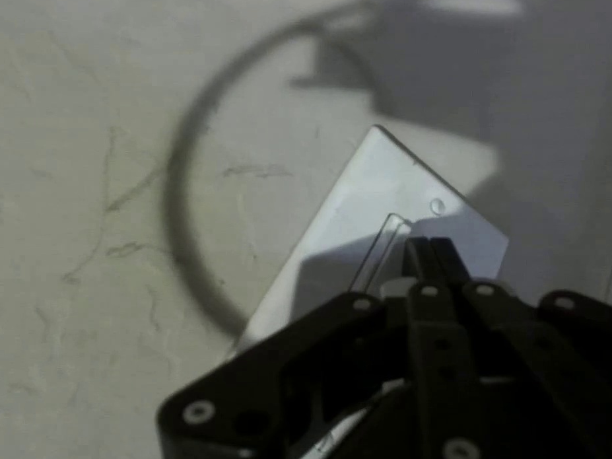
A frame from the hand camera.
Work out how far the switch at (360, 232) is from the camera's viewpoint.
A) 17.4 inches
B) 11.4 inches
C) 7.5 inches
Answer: C) 7.5 inches
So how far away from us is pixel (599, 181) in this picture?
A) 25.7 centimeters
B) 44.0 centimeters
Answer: A) 25.7 centimeters
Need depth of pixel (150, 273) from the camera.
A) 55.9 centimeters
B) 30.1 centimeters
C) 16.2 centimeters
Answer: C) 16.2 centimeters
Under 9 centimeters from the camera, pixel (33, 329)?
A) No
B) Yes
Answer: A) No
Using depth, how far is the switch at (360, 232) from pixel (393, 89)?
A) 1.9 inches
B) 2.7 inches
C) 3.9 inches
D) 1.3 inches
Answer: B) 2.7 inches
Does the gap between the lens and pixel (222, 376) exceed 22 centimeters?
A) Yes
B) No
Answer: B) No
